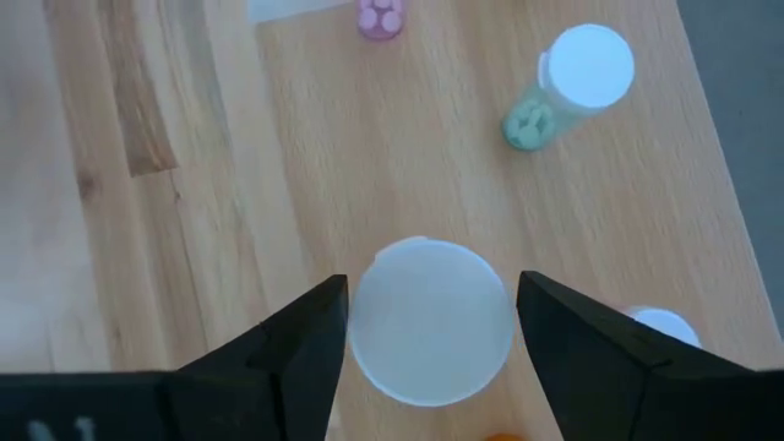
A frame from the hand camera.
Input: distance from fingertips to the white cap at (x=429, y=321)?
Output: 2.2 cm
